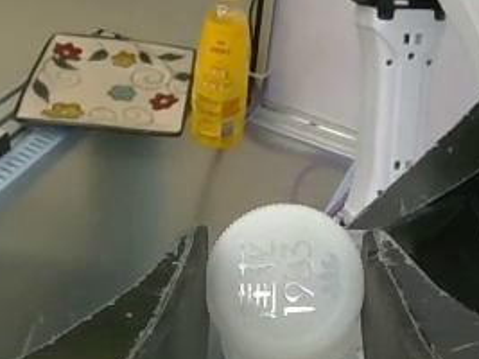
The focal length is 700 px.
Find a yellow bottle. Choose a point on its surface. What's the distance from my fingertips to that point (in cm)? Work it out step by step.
Where the fingertips would meet: at (289, 238), depth ≈ 14.9 cm
Yellow bottle: at (225, 42), depth ≈ 82.5 cm
Forward = object depth - fingertip depth = 82.5 - 14.9 = 67.6 cm
Right of the fingertips ≈ -8.1 cm
Down from the fingertips ≈ -15.4 cm
Total distance = sqrt(forward^2 + right^2 + down^2) = sqrt(67.6^2 + (-8.1)^2 + (-15.4)^2) = 69.8 cm
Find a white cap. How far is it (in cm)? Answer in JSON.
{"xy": [284, 266], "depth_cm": 14.5}
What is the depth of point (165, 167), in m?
0.875
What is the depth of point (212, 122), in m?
0.889
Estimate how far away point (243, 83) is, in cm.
87.5
